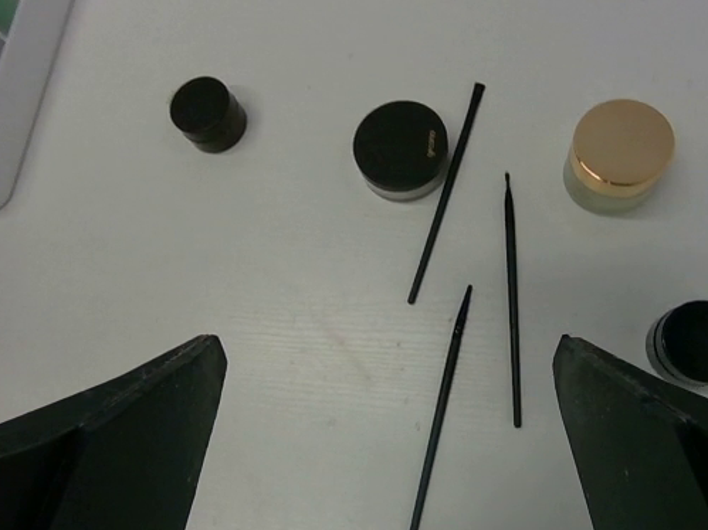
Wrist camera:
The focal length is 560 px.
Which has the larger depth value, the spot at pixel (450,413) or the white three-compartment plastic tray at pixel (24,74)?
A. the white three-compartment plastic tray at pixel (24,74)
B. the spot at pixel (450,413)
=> A.
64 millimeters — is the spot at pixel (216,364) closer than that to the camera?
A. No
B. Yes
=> A.
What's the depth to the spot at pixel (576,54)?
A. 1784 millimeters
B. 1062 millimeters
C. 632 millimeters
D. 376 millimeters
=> D.
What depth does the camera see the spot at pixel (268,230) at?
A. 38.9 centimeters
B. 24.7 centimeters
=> A.
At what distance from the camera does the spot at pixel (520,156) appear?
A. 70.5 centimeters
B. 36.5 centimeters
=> B.
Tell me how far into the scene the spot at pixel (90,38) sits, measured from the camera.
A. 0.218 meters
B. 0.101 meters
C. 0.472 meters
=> C.
